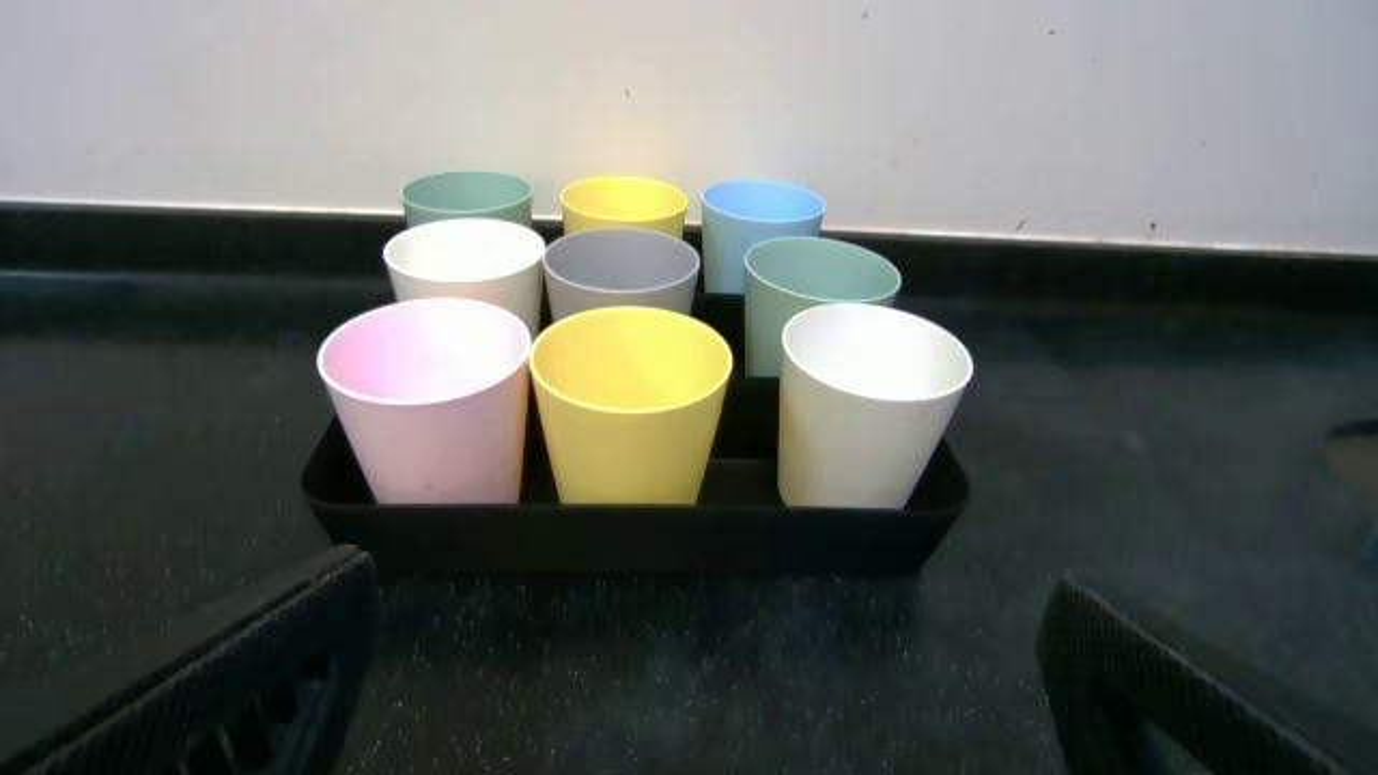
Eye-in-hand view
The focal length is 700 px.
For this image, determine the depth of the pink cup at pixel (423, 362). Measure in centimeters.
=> 28.1 centimeters
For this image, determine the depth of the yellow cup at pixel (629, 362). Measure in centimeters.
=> 29.3 centimeters
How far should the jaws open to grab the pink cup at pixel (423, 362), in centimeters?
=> 6.5 centimeters
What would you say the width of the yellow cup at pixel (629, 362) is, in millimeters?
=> 63 millimeters
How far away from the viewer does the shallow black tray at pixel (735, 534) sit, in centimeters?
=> 26.9 centimeters
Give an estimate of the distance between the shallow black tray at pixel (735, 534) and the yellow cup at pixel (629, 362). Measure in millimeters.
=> 83 millimeters
